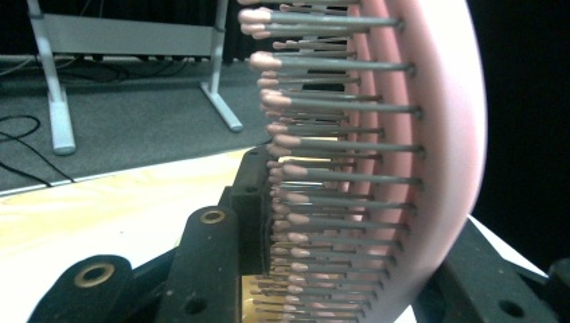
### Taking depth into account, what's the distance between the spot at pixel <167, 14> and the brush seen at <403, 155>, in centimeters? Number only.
184.5

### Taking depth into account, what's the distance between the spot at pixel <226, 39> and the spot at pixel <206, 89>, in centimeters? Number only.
48.9

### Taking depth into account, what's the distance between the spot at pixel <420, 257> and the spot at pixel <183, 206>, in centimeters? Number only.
28.9

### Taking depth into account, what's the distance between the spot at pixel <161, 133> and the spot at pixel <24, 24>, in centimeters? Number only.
80.3

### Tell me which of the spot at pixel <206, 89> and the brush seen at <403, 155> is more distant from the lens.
spot at pixel <206, 89>

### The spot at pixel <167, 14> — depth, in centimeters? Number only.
157.9

